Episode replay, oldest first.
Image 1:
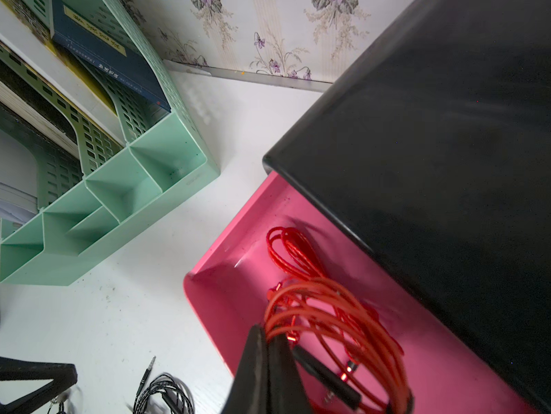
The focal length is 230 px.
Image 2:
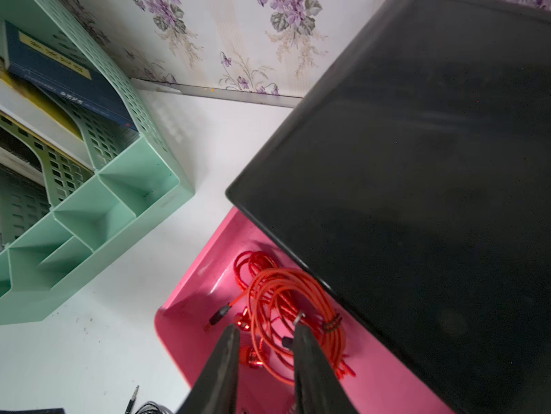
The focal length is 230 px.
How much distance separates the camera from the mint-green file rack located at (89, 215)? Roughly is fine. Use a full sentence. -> The z-distance from the camera to the mint-green file rack located at (89, 215) is 34 centimeters.
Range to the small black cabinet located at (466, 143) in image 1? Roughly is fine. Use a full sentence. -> The range from the camera to the small black cabinet located at (466, 143) in image 1 is 11 centimeters.
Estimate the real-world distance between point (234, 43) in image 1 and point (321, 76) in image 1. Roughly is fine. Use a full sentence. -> The actual distance between point (234, 43) in image 1 and point (321, 76) in image 1 is close to 16 centimeters.
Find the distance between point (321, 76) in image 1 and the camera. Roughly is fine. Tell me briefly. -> The depth of point (321, 76) in image 1 is 39 centimeters.
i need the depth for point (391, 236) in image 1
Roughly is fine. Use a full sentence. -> Relative to the camera, point (391, 236) in image 1 sits at a depth of 11 centimeters.
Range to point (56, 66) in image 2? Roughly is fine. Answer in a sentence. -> The camera's distance to point (56, 66) in image 2 comes out to 33 centimeters.
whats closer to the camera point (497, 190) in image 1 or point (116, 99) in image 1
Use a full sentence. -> Of point (497, 190) in image 1 and point (116, 99) in image 1, nearest the camera position is point (497, 190) in image 1.
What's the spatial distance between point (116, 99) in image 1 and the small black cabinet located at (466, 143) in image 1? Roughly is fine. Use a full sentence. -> The Euclidean distance from point (116, 99) in image 1 to the small black cabinet located at (466, 143) in image 1 measures 45 centimeters.
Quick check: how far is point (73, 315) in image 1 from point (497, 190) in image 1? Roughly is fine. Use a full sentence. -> The straight-line distance between point (73, 315) in image 1 and point (497, 190) in image 1 is 52 centimeters.
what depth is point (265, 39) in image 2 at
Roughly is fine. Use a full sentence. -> As far as I can tell, point (265, 39) in image 2 is 34 centimeters from the camera.
